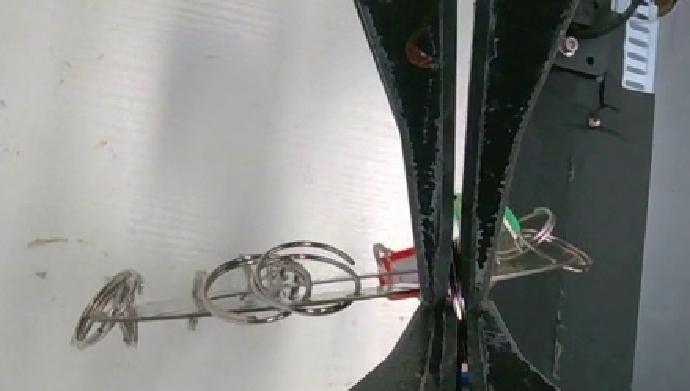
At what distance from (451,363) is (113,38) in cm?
33.2

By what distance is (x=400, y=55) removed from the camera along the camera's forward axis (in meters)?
0.10

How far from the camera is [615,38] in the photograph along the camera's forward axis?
0.47m

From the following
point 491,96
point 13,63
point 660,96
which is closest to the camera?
point 491,96

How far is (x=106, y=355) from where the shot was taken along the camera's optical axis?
0.37 meters

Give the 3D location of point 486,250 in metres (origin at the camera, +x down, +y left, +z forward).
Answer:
(0.010, -0.026, 0.122)

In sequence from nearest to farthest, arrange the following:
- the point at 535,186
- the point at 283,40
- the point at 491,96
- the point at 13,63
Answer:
the point at 491,96 < the point at 13,63 < the point at 283,40 < the point at 535,186

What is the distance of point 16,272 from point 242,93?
0.477ft

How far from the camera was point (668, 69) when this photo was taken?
0.48 m

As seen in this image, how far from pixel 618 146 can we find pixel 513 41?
15.68 inches

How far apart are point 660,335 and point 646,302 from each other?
28 millimetres

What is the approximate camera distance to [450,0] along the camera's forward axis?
0.10 meters

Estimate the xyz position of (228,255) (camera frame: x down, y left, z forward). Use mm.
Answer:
(33, 62, 392)

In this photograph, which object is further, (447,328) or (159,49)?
(159,49)

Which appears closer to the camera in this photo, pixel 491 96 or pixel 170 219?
pixel 491 96

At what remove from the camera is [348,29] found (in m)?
0.42

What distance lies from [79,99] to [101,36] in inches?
1.38

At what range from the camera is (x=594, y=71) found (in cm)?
45.5

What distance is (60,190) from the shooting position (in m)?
0.38

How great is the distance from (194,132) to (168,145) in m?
0.01

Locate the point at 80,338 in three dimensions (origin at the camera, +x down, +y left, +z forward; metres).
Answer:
(0.073, 0.131, 0.371)

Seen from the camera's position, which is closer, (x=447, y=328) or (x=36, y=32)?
(x=447, y=328)

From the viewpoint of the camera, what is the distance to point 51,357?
0.37 m
